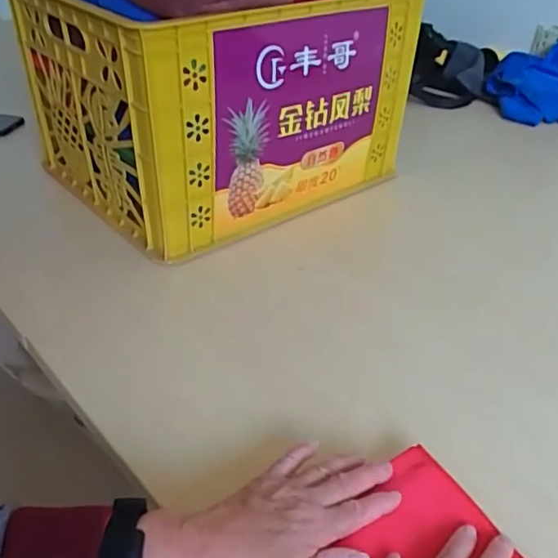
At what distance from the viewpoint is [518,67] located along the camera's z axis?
1387 millimetres

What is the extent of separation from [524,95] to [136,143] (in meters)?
0.931

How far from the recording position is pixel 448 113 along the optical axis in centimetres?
133.0

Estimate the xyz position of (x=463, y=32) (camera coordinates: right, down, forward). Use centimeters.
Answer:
(42.9, -57.3, 135.5)

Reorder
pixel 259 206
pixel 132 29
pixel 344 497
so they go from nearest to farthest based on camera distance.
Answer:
pixel 344 497 → pixel 132 29 → pixel 259 206

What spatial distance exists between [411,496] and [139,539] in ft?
0.676

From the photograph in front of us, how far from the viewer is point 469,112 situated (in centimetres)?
133.0

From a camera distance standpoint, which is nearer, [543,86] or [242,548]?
[242,548]

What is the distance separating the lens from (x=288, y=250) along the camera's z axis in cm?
79.8

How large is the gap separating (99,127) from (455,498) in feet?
1.984

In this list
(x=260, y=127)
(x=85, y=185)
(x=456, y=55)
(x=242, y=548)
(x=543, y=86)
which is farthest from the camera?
(x=456, y=55)

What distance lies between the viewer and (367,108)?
0.872m

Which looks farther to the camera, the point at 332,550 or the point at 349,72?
the point at 349,72

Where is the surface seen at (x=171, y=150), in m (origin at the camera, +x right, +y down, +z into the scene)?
(-0.127, -0.151, 0.694)

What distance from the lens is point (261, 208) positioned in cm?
82.1

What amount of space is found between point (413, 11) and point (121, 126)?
454mm

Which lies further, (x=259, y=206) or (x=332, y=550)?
(x=259, y=206)

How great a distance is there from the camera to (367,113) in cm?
88.0

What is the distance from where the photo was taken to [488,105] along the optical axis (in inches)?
52.34

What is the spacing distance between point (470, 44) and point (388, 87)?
70.7cm

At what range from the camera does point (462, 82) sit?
1.412 meters

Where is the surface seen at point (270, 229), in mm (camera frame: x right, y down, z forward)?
(-13, -71, 847)

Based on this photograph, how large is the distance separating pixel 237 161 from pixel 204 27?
0.544ft
